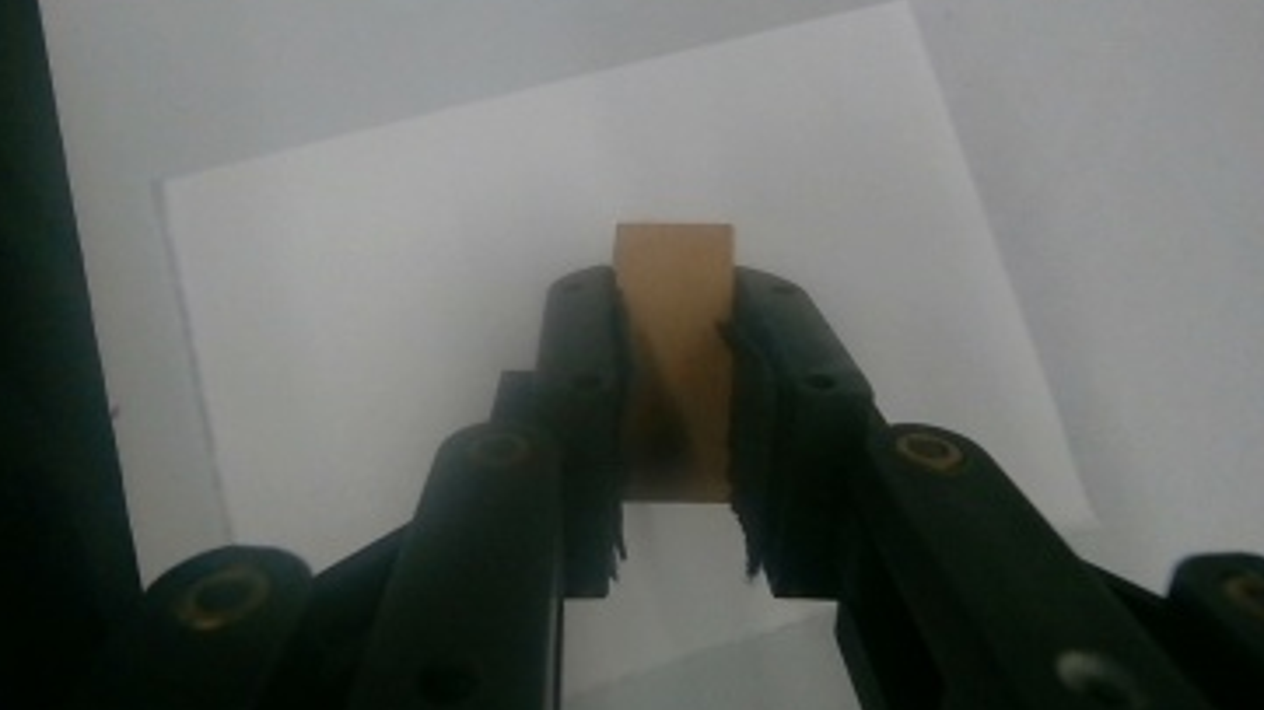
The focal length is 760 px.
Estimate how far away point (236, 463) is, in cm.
13.1
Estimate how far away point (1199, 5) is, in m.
0.156
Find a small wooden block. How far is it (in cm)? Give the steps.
Position in the image: (674, 351)
Endpoints: (674, 225), (674, 501)
Apparent span = 501 - 225 = 276 px
Physical span ≈ 3.5 cm
Distance from the camera = focal length * physical span / apparent span = 760 * 3.5 / 276 = 9.6 cm
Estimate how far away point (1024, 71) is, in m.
0.151
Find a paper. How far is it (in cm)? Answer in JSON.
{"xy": [397, 292], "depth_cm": 13.7}
